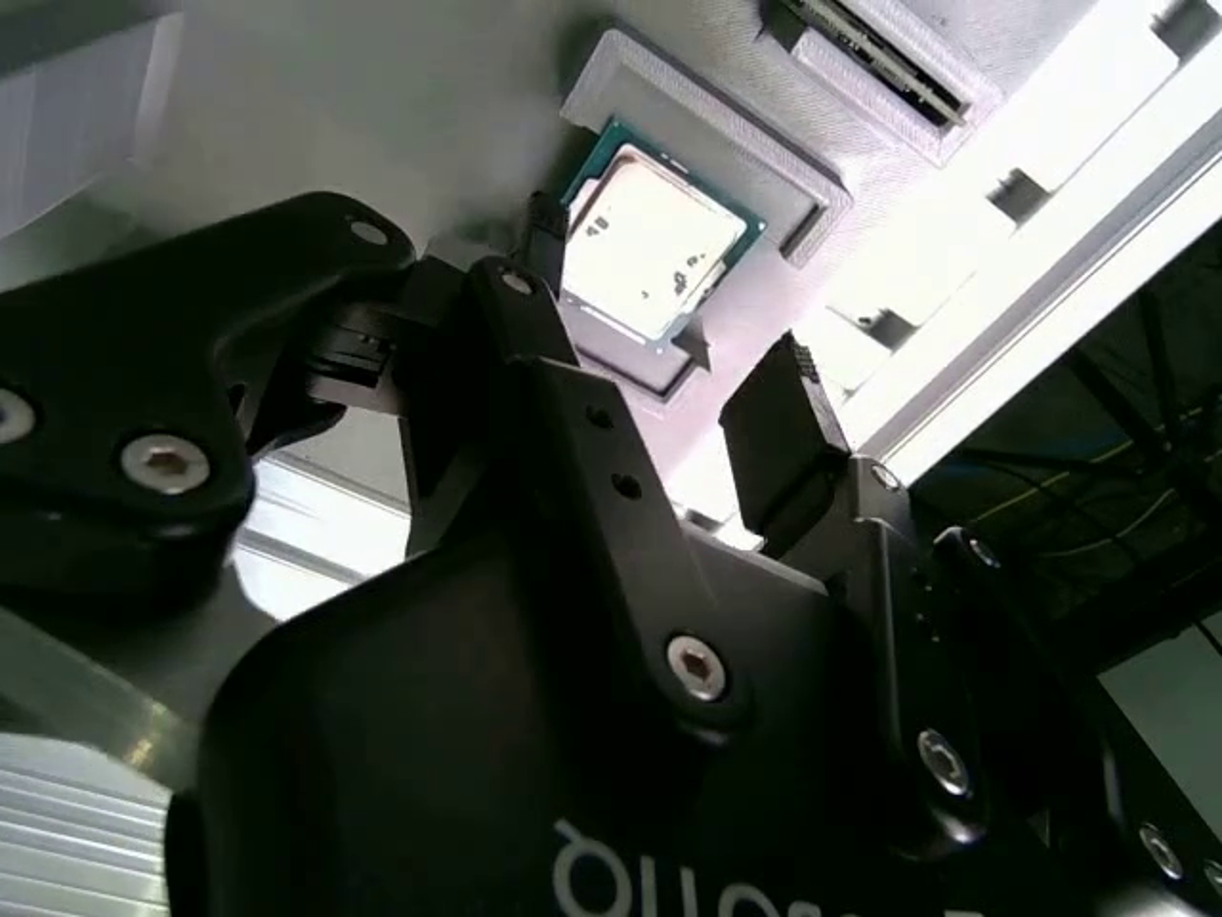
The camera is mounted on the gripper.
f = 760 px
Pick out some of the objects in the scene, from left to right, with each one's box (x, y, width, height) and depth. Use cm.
gray plastic slot holder: [561, 29, 292, 238]; 15.0 cm
gray plastic slot holder: [769, 0, 233, 166]; 12.1 cm

